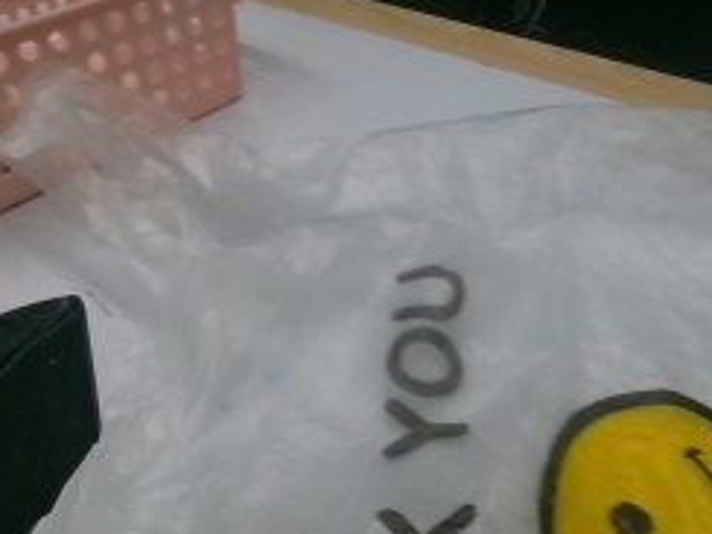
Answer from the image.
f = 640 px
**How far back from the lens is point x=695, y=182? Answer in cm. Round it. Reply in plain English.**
30 cm.

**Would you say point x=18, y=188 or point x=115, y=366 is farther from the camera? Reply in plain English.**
The more distant is point x=18, y=188.

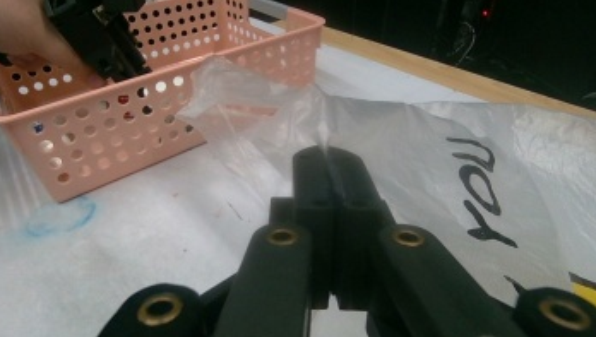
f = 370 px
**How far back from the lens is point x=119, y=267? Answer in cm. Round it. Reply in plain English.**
24 cm.

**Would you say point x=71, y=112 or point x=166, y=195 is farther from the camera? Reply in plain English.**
The more distant is point x=166, y=195.

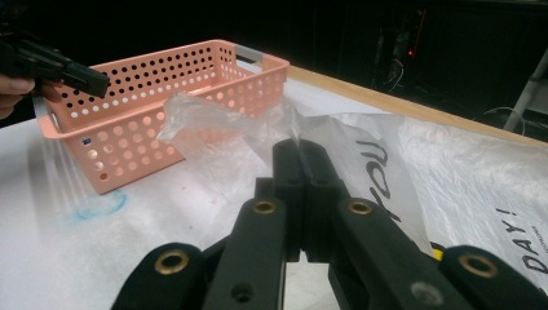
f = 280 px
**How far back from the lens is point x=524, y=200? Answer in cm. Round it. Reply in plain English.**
27 cm.

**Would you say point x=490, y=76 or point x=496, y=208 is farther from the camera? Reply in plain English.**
The more distant is point x=490, y=76.

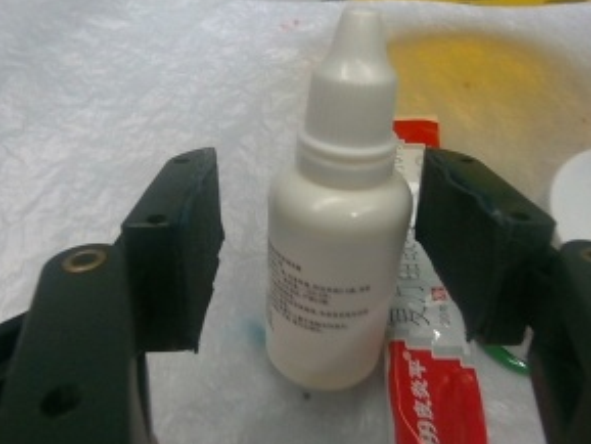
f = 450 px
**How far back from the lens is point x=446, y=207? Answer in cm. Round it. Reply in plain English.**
9 cm.

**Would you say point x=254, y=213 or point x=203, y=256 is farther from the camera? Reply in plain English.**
The more distant is point x=254, y=213.

